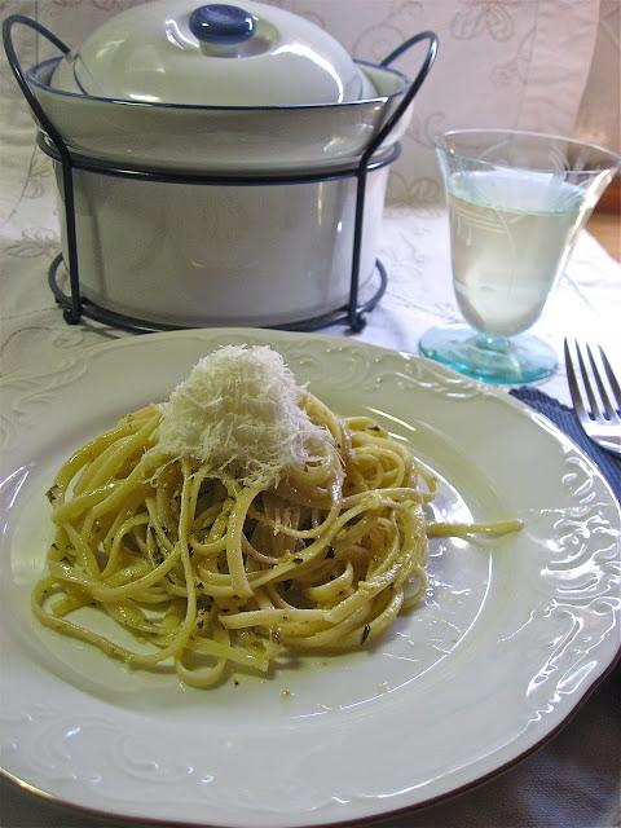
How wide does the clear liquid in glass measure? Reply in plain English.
The breadth of the clear liquid in glass is about 5.3 centimetres.
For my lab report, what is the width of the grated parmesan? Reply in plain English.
To fit around the grated parmesan, the fingers should spread 5.9 centimetres.
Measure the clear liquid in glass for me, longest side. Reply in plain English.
A ruler laid along the clear liquid in glass would read about 7.4 centimetres.
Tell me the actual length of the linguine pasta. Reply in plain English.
In the real world, the longest dimension of the linguine pasta is about 16.6 centimetres.
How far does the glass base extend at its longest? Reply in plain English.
The longest visible dimension of the glass base is 6.6 centimetres.
